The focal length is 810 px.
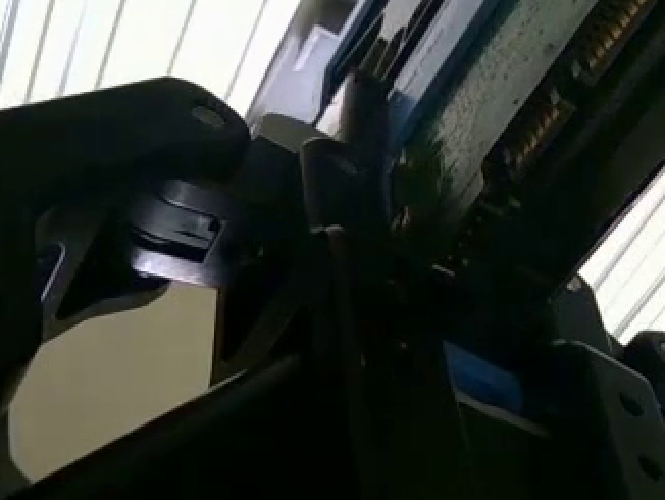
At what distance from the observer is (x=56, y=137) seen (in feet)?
0.308

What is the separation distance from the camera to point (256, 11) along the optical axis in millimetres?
491

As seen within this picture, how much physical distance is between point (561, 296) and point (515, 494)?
0.039 meters

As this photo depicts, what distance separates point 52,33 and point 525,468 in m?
0.496

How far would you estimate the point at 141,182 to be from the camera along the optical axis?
3.97 inches

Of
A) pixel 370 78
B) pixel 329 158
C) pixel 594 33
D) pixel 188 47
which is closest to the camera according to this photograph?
pixel 594 33

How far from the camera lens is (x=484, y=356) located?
0.117 meters

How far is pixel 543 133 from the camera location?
104 mm

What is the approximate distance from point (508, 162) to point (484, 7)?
0.083 feet

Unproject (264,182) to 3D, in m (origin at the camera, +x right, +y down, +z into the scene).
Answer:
(-0.009, -0.010, 0.114)

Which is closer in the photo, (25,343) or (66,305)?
(25,343)

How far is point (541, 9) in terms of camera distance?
0.347 feet

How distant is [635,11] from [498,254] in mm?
37

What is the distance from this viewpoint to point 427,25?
138mm

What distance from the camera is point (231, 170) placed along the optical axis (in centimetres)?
11.2

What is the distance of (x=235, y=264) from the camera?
11.4 centimetres

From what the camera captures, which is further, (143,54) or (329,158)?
(143,54)

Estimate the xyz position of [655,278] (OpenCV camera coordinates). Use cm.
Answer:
(23.6, 2.1, 57.8)

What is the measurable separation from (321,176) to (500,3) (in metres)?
0.037

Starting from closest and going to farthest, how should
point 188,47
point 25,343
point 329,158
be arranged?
point 25,343 → point 329,158 → point 188,47

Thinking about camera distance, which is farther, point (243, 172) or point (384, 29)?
point (384, 29)

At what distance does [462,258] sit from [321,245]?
0.023m

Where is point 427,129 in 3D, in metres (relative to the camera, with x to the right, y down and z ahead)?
(0.015, -0.019, 0.125)
